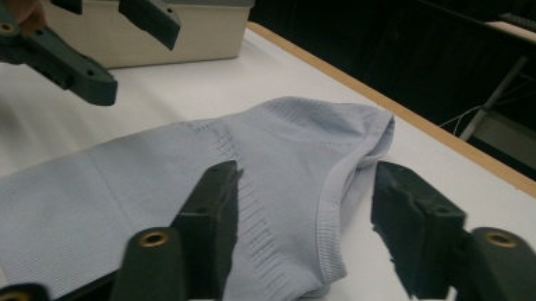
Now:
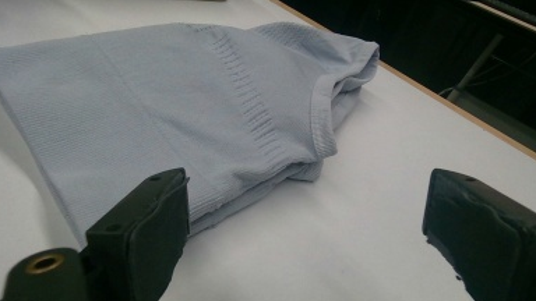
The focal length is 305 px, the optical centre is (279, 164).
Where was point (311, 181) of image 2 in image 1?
[321, 297]
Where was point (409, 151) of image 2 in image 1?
hidden
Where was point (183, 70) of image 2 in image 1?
[181, 183]
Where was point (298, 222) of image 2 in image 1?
out of view
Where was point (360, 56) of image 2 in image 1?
[375, 128]
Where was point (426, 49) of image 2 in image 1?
[447, 69]
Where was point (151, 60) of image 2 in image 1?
[148, 174]
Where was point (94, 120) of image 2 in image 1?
[86, 256]
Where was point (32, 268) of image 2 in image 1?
on the gripper
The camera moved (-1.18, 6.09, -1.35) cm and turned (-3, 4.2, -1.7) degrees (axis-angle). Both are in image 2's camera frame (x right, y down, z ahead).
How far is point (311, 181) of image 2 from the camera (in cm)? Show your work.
Match in image 1: (321, 297)
Lens distortion: small
Without the rotation = (321, 297) rotated by (3, -4.2, 1.7) degrees = (294, 278)
Parallax in y = 278 - 181 = 97 px
Pixels from centre = 278 - 164 = 114 px
Depth = (focal length * move down - pixels from centre * move ahead) / parallax = (305 * 6.09 - 114 * (-1.35)) / 97 = (1857.45 - (-153.9)) / 97 = 2011.35 / 97 = 20.7 cm
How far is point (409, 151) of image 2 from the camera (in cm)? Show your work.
Match in image 1: hidden, so can't triangulate
Depth ~ 28.4 cm
